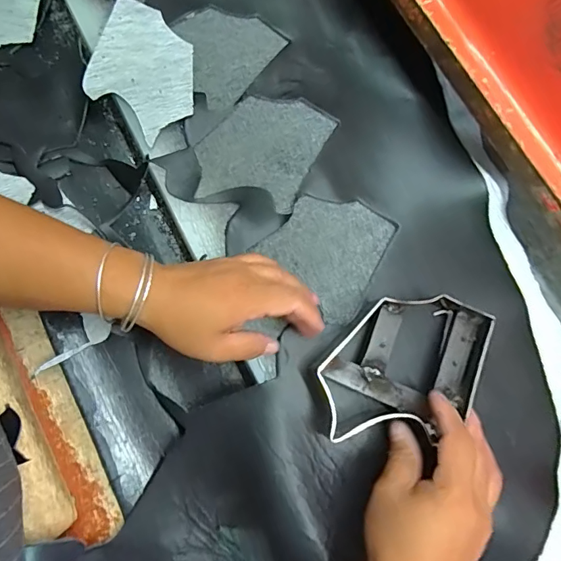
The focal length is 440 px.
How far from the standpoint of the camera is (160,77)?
39.9 cm

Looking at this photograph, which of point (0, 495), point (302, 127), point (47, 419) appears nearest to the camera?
point (0, 495)

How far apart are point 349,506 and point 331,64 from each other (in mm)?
401

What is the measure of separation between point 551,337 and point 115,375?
38.8 cm

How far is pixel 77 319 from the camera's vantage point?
0.378 m

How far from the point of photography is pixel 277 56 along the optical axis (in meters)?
0.430

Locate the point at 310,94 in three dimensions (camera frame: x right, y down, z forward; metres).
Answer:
(0.028, -0.186, 0.431)

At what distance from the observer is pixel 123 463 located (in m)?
0.371

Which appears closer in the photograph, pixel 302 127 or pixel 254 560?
pixel 254 560

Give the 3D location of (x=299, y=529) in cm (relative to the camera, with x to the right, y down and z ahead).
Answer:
(1.0, 18.8, 36.7)

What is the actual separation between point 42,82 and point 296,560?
491mm

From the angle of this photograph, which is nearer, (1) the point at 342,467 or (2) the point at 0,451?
(2) the point at 0,451

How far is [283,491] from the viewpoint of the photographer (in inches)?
14.57

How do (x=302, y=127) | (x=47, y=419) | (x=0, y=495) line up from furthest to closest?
(x=302, y=127)
(x=47, y=419)
(x=0, y=495)

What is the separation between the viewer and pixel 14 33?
400 mm

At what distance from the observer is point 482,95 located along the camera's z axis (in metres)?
0.387

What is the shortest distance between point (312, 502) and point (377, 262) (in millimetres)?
207

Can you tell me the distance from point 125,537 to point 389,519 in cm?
20.3

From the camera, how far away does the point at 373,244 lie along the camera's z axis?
1.395 feet

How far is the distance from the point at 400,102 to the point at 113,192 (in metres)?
0.298

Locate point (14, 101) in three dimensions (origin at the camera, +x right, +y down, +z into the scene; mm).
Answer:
(-270, -183, 398)

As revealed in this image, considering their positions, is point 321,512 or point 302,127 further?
point 302,127

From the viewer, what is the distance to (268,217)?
15.93 inches
